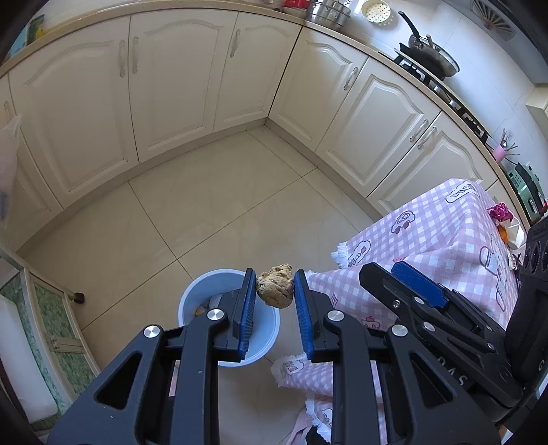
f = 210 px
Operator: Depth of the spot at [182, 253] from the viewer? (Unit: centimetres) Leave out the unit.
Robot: 74.1
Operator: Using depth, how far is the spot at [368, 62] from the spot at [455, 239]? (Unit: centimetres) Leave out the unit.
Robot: 91.1
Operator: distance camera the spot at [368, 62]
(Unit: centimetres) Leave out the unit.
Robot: 67.7
